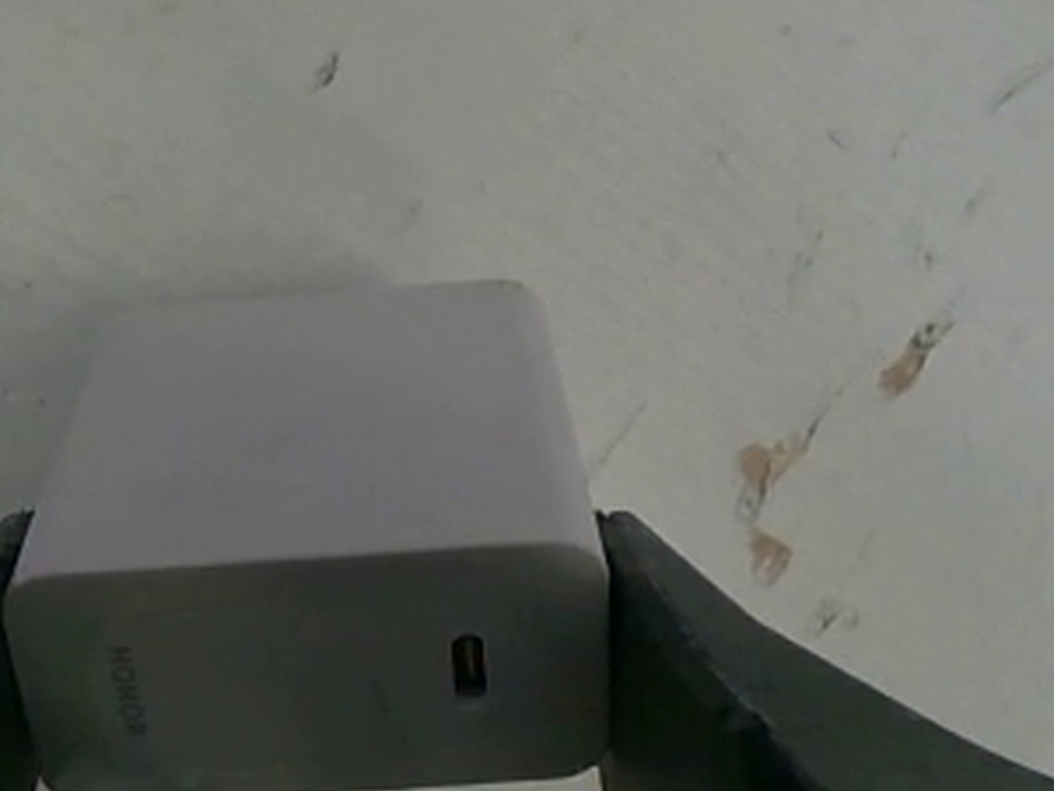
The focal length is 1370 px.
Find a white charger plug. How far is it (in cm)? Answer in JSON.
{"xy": [313, 516], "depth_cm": 12.2}
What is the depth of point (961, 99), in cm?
22.9
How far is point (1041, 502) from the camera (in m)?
0.231
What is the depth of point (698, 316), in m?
0.216
